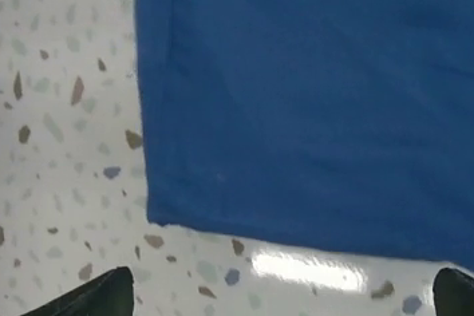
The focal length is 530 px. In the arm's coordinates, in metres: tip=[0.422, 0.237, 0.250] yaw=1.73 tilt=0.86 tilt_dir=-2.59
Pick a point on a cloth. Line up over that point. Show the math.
Cloth: at (338, 62)
Going straight down, the gripper lands at: (417, 215)
Gap right in the image ≈ -0.047 m
Gap up in the image ≈ 0.096 m
Image right, in the arm's axes = (cos(yaw), sin(yaw)) = (cos(1.73), sin(1.73)) = (-0.159, 0.987)
Image up, in the arm's axes = (-sin(yaw), cos(yaw)) = (-0.987, -0.159)
Move = gap right × image right + gap up × image up = -0.047 × (-0.159, 0.987) + 0.096 × (-0.987, -0.159) = (-0.087, -0.062) m
Goal = tip + move = (0.422, 0.237) + (-0.087, -0.062) = (0.335, 0.175) m
Length of the move = √((-0.087)² + (-0.062)²) = 0.107 m
Lined up before the move (within 0.02 m)? 0.107 ≥ 0.02, so no
